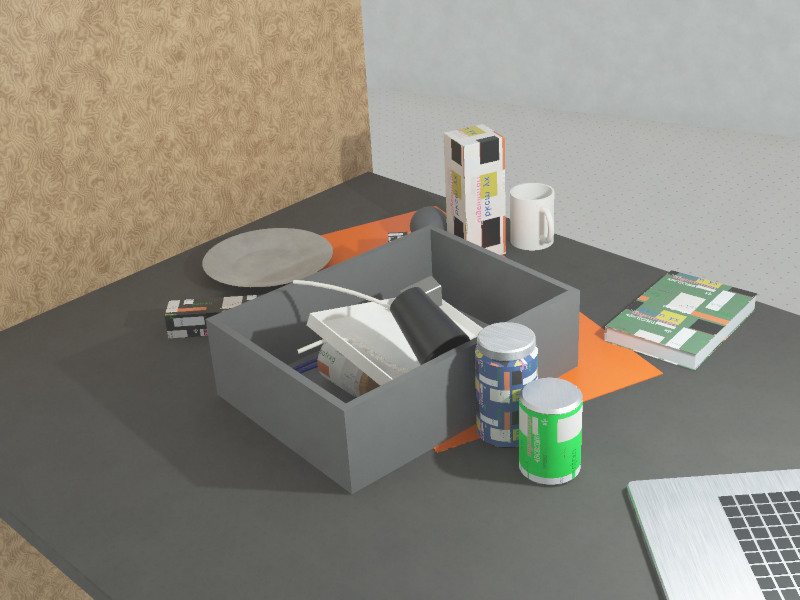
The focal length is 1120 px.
Hey, which is nearer the camera, the box located at [476, 186] or the cup located at [425, 325]? Answer in a sentence. The cup is closer to the camera.
Tell me how much more distant the point at [343, 176] is than the point at [367, 268]. A rough figure will do. Tell me briefly. 2 feet farther.
does the plate located at [267, 257] exceed 3 feet in distance from the camera
Return a boolean. True
Tell me the distance between the jar located at [502, 380] and the plate located at [267, 257]. A rough figure will do. Tell me briefly. Approximately 2 feet.
what depth is the jar located at [502, 380] at
A rough figure will do. Tell me briefly. Close to 4 feet.
How much distance separates the camera from the point at [62, 326]? A rough figure will do. Tell me briefly. Maybe 6 feet.
Need the farther of the point at [252, 86] and the point at [631, 311] from the camera. Answer in a sentence. The point at [252, 86] is the more distant one.
